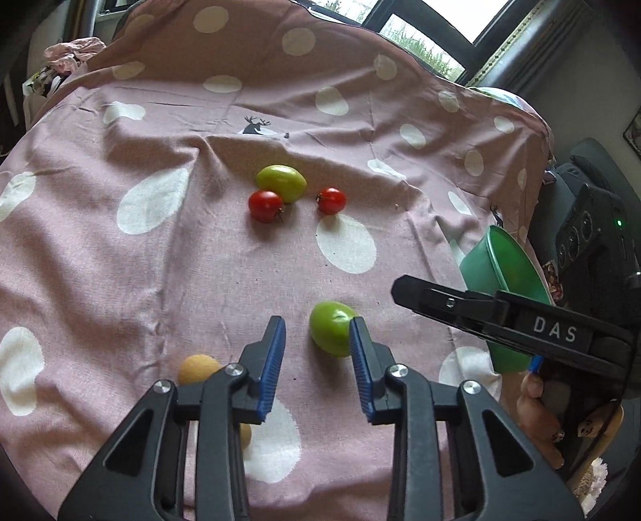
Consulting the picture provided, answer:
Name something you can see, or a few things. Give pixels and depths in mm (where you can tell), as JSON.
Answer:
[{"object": "pink spotted cloth", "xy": [120, 281], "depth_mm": 109}, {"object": "green bowl", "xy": [501, 277], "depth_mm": 190}, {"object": "window", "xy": [417, 48]}, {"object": "green fruit", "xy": [331, 329], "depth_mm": 149}, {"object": "black speaker-like box", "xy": [589, 241]}]

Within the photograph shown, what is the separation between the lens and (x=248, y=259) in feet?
0.600

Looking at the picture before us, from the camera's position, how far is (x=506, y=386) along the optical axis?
22.2 cm

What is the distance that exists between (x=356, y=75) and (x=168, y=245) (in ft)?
1.556

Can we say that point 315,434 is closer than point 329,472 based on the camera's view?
No

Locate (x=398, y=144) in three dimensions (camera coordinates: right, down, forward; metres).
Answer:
(0.150, -0.228, 0.423)

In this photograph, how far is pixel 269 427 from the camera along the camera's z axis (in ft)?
0.407

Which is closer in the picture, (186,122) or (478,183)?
(186,122)

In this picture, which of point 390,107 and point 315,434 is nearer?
point 315,434

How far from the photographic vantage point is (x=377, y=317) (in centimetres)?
20.3

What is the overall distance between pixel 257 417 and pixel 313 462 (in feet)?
0.272

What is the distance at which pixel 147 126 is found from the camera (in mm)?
199

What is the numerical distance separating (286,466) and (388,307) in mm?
158

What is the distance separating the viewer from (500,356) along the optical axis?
7.60 inches

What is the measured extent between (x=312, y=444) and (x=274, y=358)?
86 millimetres

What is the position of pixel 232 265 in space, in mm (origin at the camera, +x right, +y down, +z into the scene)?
(-66, 3, 175)

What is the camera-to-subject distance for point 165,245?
0.416 ft

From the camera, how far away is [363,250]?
24.2 cm
